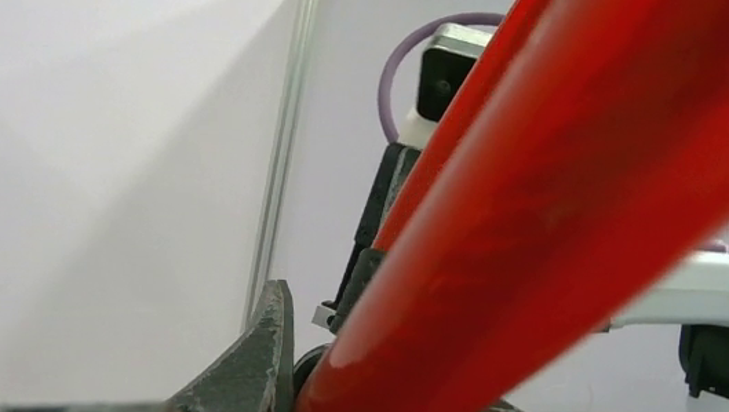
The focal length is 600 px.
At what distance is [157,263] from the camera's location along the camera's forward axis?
93.7 cm

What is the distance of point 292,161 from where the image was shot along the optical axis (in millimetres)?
1148

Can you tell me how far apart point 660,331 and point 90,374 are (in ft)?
2.635

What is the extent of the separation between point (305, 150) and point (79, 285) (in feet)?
1.568

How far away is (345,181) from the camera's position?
1.084 meters

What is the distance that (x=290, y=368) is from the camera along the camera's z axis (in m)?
0.091

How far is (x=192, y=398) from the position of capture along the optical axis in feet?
0.256

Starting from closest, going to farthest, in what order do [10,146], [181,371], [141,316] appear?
[10,146] < [141,316] < [181,371]

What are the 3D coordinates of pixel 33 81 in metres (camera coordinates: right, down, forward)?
(-0.416, -0.155, 0.736)

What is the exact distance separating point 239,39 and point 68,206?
1.372 ft

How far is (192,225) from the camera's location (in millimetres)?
994

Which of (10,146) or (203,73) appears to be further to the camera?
(203,73)

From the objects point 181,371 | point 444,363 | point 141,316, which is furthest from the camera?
point 181,371

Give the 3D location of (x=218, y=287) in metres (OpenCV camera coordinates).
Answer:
(-0.264, 0.147, 1.064)

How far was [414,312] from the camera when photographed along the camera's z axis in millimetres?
70

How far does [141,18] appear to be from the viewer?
2.814ft

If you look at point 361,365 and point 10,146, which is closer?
point 361,365

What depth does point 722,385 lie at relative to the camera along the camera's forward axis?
493 mm

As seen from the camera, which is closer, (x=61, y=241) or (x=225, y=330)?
(x=61, y=241)

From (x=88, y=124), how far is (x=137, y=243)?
19.5 cm

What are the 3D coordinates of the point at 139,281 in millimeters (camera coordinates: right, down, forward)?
(-350, 118, 913)

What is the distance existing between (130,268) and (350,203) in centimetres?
38.8

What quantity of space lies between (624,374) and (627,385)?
0.015 m
